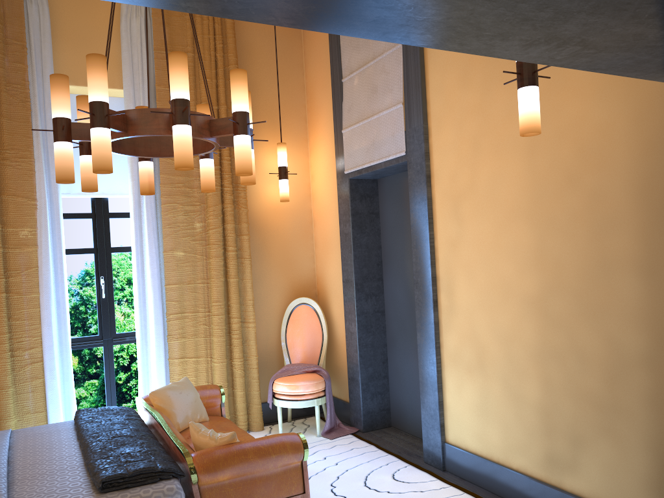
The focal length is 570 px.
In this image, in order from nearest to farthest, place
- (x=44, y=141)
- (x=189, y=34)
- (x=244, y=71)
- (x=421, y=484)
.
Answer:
(x=244, y=71)
(x=421, y=484)
(x=44, y=141)
(x=189, y=34)

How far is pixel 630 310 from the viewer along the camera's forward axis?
8.75 feet

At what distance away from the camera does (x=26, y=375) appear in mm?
4314

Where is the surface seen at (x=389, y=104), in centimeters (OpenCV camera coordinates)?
(42, -115, 424)

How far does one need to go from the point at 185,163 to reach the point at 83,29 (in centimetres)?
284

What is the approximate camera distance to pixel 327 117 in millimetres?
5231

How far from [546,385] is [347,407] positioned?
235 cm

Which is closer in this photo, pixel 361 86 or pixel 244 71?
pixel 244 71

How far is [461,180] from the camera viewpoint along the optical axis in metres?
3.66

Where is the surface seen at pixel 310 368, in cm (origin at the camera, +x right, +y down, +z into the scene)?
(-18, 93, 496)

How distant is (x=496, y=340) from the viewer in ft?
11.3

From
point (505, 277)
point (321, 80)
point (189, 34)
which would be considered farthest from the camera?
point (321, 80)

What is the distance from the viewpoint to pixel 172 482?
2.61m

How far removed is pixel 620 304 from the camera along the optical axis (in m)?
2.71

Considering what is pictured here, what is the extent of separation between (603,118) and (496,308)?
123 centimetres

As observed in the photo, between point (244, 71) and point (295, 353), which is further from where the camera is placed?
point (295, 353)

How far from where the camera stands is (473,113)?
353 centimetres

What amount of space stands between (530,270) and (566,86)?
98 cm

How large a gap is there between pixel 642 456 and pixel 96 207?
171 inches

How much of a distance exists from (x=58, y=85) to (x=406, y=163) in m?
2.35

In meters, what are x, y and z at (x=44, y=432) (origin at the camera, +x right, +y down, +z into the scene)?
(-1.72, 1.03, 3.44)

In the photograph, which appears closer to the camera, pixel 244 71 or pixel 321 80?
pixel 244 71

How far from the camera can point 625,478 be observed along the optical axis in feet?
8.97
